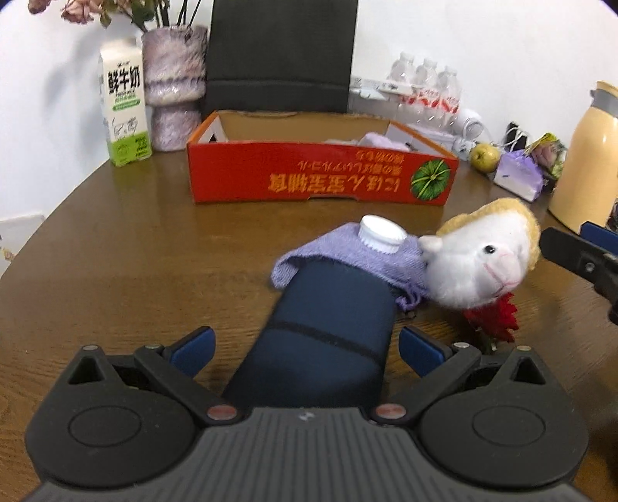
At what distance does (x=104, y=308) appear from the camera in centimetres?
17.6

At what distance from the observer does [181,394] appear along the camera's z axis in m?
0.065

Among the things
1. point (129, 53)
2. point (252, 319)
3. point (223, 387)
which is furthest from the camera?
point (129, 53)

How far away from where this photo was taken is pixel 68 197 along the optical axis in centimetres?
31.8

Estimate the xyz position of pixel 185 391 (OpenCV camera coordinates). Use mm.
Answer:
(-33, 36, 67)

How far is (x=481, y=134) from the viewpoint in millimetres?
590

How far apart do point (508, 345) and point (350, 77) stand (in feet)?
1.566

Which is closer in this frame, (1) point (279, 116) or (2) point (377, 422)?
(2) point (377, 422)

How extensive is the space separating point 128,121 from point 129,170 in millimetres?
91

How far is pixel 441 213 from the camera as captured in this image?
339 mm

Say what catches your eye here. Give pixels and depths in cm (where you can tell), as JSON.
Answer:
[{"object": "dark blue bottle", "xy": [328, 328]}, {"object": "plush sheep", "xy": [479, 259], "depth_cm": 13.9}, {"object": "red box", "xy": [321, 178], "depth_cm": 31.0}, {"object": "bench", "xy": [135, 251], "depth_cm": 23.3}]

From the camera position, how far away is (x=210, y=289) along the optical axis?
8.05 inches

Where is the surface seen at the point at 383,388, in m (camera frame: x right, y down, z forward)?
(0.043, 0.074, 0.146)

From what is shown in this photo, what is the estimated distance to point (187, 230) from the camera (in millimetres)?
264

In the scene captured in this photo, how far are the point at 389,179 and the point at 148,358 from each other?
0.311 metres

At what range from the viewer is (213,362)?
15.7cm

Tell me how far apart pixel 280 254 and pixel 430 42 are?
0.644 m

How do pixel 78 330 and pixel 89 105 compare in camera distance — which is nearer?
pixel 78 330
